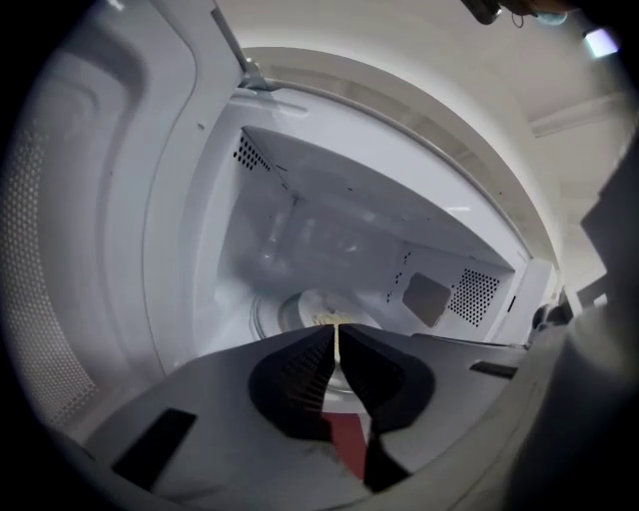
Tell me how much more distant pixel (324, 214) is than pixel (237, 139).
A: 45.2 cm
B: 25.5 cm
C: 79.9 cm
B
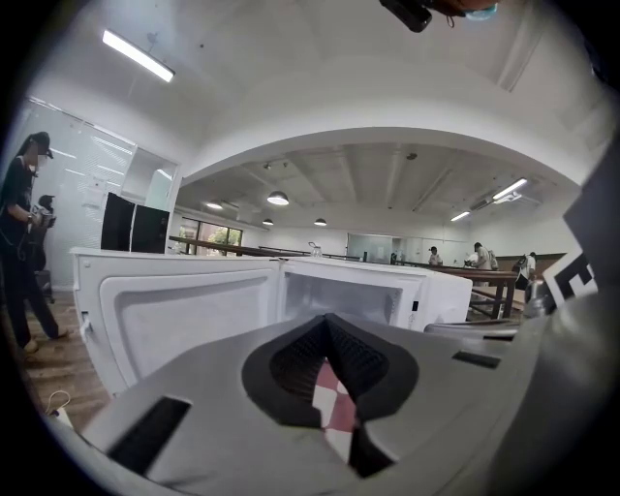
Tell me how much more distant pixel (403, 133) is than pixel (400, 270).
A: 124.6 cm
B: 229.9 cm
C: 67.5 cm
C
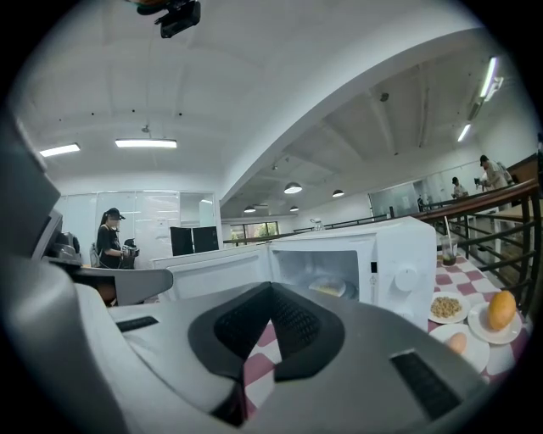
Tell me how much more distant pixel (165, 234) is than pixel (339, 263).
A: 206.1 cm
B: 381.7 cm
A
